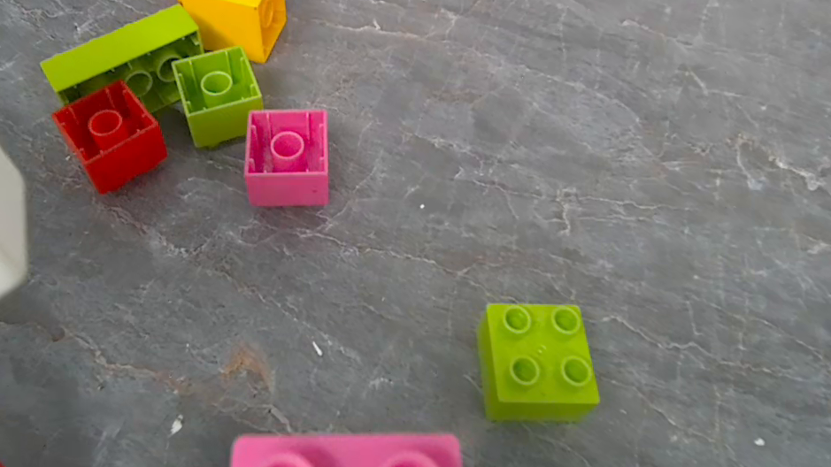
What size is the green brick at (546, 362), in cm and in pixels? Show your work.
True size ≈ 3.4 cm
Edge pixels: (480, 362), (590, 362)
Size in pixels = 590 - 480 = 110 px
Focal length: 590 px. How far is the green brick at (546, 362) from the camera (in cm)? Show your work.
Distance from the camera = focal length × true size / size in pixels = 590 × 3.4 / 110 = 18.2 cm
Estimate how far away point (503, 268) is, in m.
0.231
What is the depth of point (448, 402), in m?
0.203
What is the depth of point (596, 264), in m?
0.233
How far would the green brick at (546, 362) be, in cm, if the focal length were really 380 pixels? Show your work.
Distance from the camera = focal length × true size / size in pixels = 380 × 3.4 / 110 = 11.7 cm
